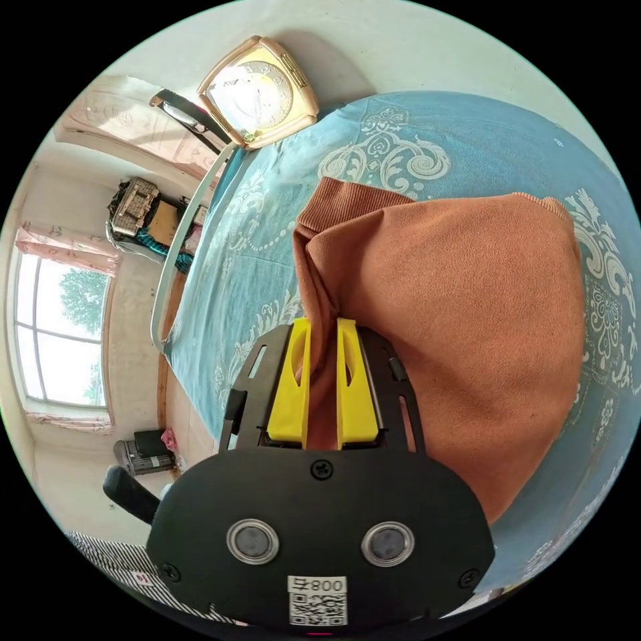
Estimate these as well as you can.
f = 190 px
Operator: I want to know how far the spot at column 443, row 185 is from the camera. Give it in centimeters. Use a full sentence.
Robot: The camera sees the spot at column 443, row 185 at a depth of 20.8 cm.
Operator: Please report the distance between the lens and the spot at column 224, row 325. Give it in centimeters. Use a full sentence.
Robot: The distance from the camera to the spot at column 224, row 325 is 44.6 cm.
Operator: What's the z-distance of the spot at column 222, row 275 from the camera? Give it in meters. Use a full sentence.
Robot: Measured from the camera, the spot at column 222, row 275 is 0.494 m away.
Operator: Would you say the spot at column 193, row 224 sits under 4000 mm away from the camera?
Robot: yes
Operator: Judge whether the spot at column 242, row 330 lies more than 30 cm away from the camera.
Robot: yes
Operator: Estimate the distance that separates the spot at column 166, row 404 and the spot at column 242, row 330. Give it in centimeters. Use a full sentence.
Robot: Between the spot at column 166, row 404 and the spot at column 242, row 330, the distance is 393.5 cm.
